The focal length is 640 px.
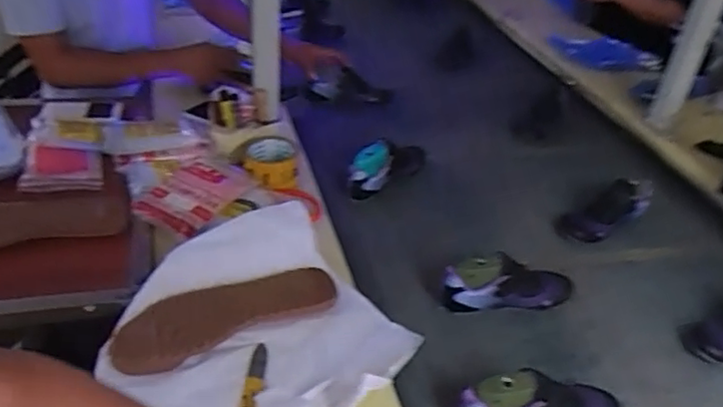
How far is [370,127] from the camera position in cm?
133.6

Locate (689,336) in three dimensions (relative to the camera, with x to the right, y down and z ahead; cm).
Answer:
(48.1, 19.5, 93.5)

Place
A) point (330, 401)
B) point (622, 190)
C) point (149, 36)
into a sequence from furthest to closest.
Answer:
point (149, 36)
point (622, 190)
point (330, 401)

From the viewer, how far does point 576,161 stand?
1317 mm

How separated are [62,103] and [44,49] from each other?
14.9cm

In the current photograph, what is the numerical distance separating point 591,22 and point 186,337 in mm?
1682

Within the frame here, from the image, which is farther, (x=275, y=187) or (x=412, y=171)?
(x=412, y=171)

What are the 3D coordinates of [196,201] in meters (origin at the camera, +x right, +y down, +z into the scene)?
(-0.246, -0.004, 0.949)

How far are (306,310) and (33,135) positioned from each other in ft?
2.018

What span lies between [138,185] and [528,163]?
0.770 metres

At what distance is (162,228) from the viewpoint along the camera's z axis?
3.018ft

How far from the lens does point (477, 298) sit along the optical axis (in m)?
0.925

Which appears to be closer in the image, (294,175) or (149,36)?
(294,175)

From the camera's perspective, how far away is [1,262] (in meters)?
0.874

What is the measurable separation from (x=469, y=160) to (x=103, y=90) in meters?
0.766

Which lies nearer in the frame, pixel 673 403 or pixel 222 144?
pixel 673 403

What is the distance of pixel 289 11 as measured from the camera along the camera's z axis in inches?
65.26

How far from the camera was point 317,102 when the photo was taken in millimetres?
1358

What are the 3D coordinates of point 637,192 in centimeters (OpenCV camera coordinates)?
(50.0, -2.1, 115.5)

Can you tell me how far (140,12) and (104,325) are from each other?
77.5 cm

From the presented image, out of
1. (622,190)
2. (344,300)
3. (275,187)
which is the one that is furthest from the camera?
(622,190)

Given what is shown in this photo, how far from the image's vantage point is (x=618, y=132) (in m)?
1.409

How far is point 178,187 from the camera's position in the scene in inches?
38.22
